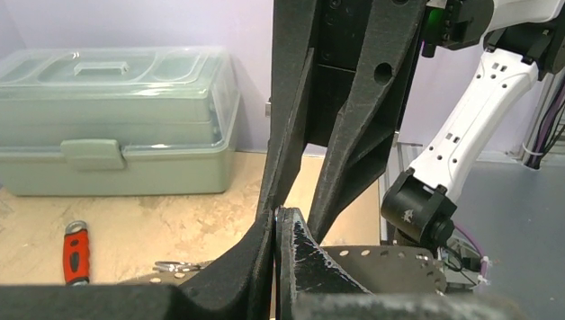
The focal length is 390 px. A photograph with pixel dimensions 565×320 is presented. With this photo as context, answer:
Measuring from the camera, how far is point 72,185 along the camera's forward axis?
0.695 meters

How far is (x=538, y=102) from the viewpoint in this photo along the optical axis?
2.224 feet

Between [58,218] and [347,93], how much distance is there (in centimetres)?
66.1

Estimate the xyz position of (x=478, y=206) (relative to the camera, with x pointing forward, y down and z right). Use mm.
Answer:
(650, 80, 339)

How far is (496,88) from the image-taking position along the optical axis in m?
0.449

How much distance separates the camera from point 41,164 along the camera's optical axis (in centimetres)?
66.0

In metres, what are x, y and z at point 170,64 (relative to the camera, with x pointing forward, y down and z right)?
(0.668, -0.164, -0.191)

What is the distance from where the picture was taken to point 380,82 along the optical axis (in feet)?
0.537

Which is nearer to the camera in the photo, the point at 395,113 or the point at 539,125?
the point at 395,113

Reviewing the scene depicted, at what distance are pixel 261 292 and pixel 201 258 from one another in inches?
21.15

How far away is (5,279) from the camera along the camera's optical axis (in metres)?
0.587

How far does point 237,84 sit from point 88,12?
1.029 ft

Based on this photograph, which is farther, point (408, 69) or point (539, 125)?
point (539, 125)

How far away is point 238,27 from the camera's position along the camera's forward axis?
718 mm

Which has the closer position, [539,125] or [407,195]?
[407,195]

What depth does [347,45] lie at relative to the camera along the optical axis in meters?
0.175

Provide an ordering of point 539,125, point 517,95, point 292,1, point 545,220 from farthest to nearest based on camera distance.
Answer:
point 539,125, point 545,220, point 517,95, point 292,1

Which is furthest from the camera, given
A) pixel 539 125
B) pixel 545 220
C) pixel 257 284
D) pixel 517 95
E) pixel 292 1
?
pixel 539 125

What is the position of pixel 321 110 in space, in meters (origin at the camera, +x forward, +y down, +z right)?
(0.191, -0.025, 0.020)

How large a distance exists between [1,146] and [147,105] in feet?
0.874

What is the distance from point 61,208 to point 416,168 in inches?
23.71

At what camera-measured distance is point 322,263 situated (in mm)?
94

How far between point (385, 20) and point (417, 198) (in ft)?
1.162
